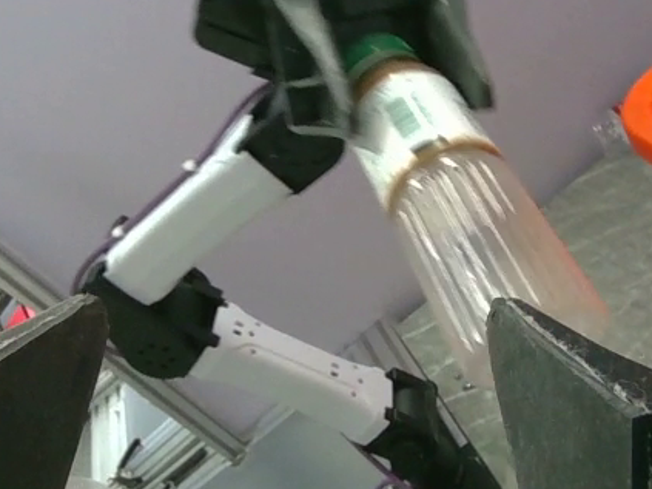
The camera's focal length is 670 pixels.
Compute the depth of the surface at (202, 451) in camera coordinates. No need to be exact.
41 inches
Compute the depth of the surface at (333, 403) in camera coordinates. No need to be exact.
25 inches
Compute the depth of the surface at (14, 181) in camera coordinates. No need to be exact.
30 inches
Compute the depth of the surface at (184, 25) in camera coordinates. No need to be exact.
30 inches
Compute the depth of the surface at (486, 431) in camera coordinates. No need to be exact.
30 inches
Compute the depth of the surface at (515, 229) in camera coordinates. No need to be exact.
9 inches
